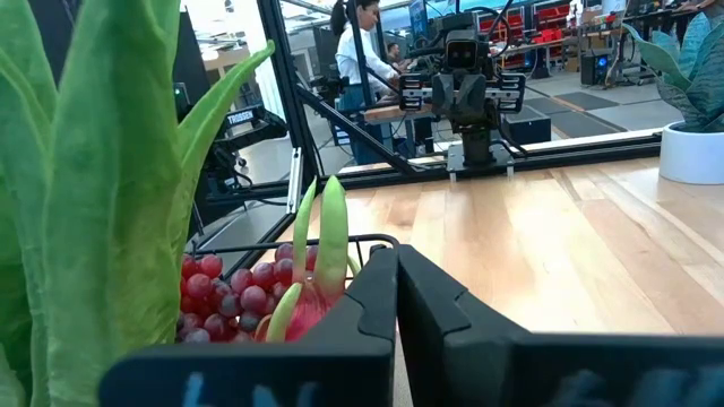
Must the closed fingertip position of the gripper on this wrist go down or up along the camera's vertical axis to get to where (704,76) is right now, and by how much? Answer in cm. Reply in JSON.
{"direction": "up", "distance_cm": 19.1}

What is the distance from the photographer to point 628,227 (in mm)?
451

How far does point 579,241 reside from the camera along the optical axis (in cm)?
44.3

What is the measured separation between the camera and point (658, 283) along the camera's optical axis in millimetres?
349

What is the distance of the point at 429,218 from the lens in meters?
0.594

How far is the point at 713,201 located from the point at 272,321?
57.1 cm

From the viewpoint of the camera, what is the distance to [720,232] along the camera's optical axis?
404 mm

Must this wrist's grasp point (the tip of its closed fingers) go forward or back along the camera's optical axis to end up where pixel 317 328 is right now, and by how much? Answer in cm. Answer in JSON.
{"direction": "back", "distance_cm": 4.9}

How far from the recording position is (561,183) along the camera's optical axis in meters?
0.624

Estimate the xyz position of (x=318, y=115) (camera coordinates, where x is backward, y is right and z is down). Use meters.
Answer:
(-0.886, -0.100, -0.209)

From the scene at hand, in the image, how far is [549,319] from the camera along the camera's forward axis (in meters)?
0.332

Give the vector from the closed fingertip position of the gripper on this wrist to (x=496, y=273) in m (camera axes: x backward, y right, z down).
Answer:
(-0.307, 0.145, 0.062)

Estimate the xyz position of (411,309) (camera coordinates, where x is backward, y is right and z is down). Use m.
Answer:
(-0.085, 0.012, 0.025)

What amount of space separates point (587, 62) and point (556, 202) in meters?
5.836

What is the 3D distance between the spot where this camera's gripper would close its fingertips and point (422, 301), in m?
0.034

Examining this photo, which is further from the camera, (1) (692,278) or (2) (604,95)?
(2) (604,95)

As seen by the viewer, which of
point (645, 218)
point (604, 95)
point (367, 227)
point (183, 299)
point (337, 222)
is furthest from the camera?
point (604, 95)

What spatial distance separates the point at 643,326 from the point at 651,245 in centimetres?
14.8

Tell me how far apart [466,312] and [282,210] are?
738mm

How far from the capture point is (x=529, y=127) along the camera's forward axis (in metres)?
2.258

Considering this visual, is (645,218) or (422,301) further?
(645,218)

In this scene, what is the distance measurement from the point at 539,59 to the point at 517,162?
552.4 cm

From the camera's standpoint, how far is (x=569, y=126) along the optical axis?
12.295ft

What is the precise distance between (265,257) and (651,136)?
0.762m

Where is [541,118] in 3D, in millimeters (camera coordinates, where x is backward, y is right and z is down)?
(-2251, 1122, -520)

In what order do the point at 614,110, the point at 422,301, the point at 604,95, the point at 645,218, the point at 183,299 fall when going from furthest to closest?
1. the point at 604,95
2. the point at 614,110
3. the point at 645,218
4. the point at 183,299
5. the point at 422,301

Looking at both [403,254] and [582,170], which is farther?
[582,170]
